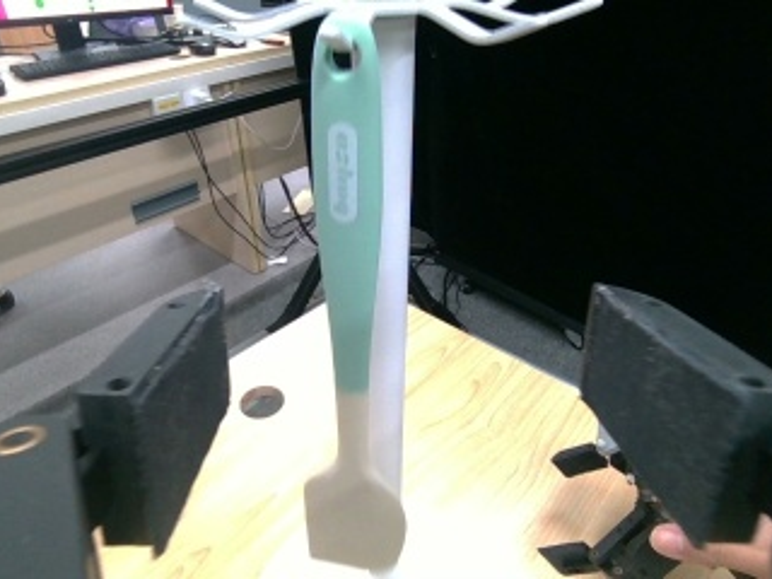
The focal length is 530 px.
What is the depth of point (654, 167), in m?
1.14
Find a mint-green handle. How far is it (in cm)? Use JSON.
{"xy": [346, 119], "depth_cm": 12.2}
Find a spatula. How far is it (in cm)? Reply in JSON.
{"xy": [353, 507], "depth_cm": 19.2}
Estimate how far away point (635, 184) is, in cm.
118.8
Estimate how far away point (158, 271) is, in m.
1.97
